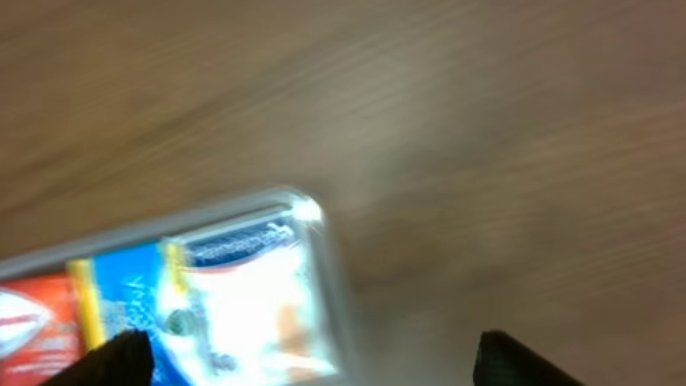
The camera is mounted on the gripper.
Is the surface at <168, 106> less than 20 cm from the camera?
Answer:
no
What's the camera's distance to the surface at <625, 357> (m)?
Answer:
roughly 0.309 m
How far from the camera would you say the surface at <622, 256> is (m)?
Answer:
roughly 0.308 m
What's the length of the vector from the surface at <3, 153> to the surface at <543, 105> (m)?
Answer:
roughly 0.404 m
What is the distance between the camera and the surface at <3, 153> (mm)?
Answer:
roughly 338 mm
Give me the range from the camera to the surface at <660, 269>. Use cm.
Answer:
roughly 30.7 cm
